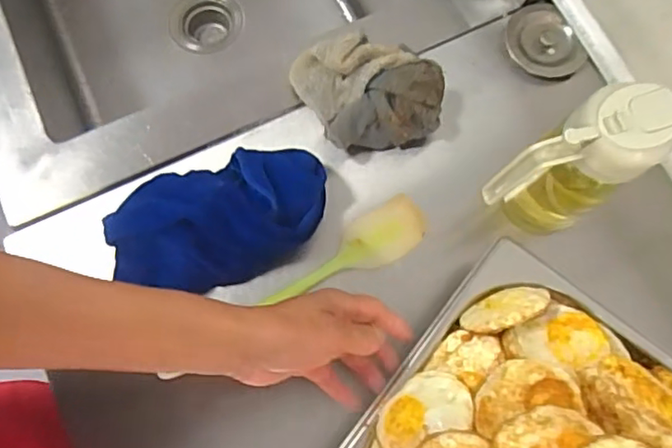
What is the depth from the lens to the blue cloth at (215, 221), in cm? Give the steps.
Opposite edges: (113, 255), (327, 180)
Physical span across the line of sight ≈ 19.6 cm
Span in the image = sqrt((327 - 113)^2 + (255 - 180)^2) = 227 px
Focal length ≈ 590 px
Depth = focal length * physical span / span in the image = 590 * 19.6 / 227 = 50.9 cm
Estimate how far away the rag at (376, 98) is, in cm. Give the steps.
Opposite edges: (289, 80), (445, 80)
Physical span across the line of sight ≈ 14.8 cm
Span in the image = 445 - 289 = 156 px
Depth = focal length * physical span / span in the image = 590 * 14.8 / 156 = 56.0 cm
